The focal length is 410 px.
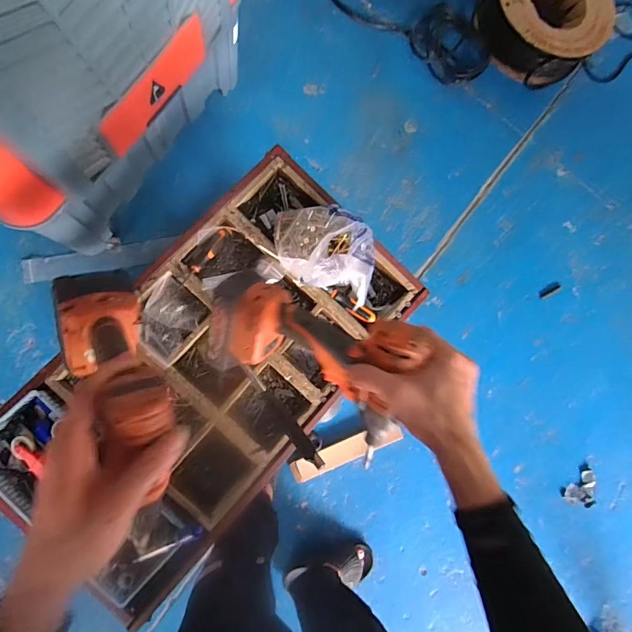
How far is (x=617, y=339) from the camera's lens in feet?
4.906

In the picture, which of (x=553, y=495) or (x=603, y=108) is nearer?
(x=553, y=495)

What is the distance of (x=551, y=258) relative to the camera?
147.4cm

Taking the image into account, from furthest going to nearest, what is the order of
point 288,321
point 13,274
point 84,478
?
point 13,274
point 288,321
point 84,478

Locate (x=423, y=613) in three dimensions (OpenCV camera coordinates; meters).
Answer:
(0.321, 0.893, 1.297)

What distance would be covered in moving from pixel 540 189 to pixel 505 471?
1.005 meters

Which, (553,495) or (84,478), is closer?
(84,478)

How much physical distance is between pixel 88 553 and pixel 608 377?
5.548ft

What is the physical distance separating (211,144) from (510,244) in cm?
107.4

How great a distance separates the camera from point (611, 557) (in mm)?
1405

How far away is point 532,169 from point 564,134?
8.82 inches

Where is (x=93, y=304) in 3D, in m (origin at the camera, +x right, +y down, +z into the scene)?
(-0.216, -0.012, 0.387)

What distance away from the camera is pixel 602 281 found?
151.1 centimetres

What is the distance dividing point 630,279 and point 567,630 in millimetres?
1571

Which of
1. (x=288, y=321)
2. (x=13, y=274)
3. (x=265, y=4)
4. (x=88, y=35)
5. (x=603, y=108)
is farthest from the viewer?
(x=603, y=108)

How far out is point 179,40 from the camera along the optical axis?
760 millimetres

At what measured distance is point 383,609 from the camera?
1.316 metres

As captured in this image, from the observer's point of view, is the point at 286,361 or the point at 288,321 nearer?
the point at 288,321

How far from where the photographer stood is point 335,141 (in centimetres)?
139.8

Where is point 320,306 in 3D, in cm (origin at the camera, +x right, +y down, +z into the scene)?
(0.5, -1.8, 65.5)

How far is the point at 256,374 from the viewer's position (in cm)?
62.9

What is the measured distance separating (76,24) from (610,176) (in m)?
1.768

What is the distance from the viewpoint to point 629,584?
1404mm
